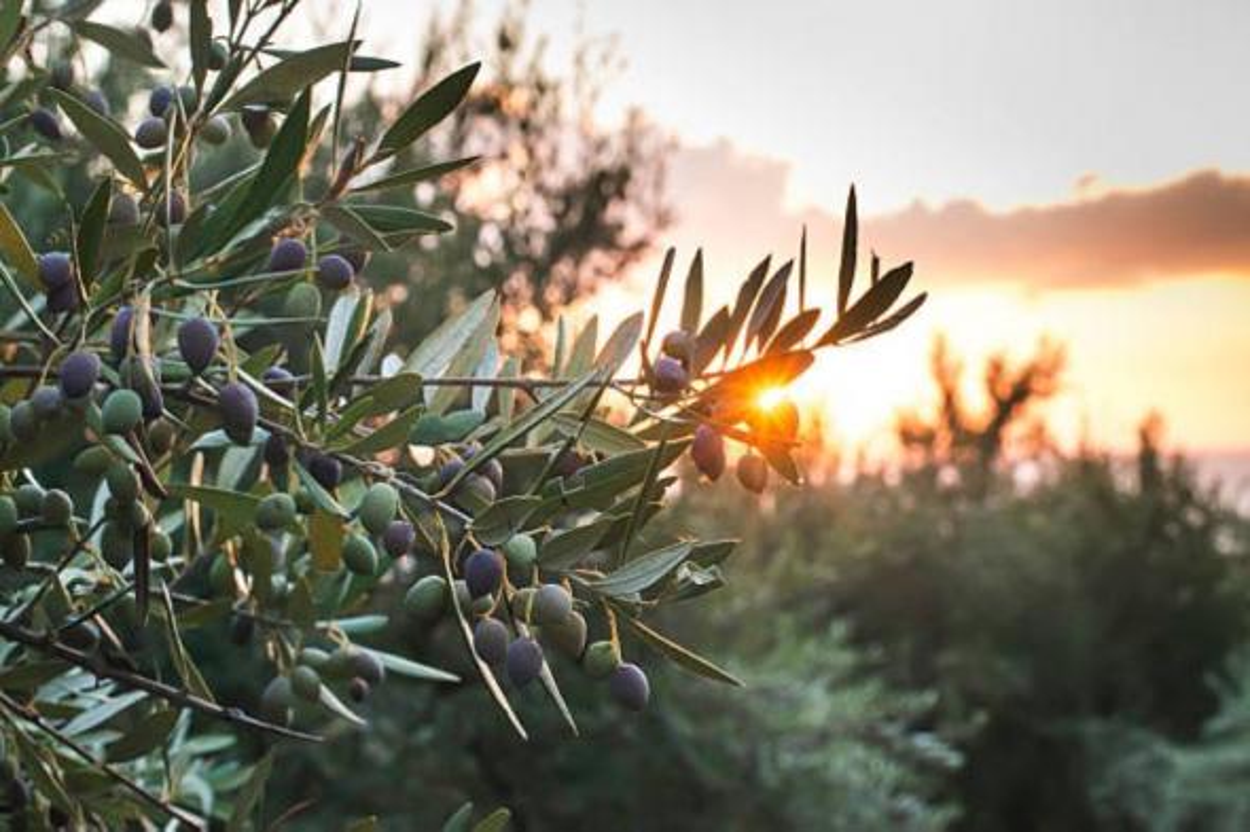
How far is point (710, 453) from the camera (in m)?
0.597
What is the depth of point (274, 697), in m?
0.781
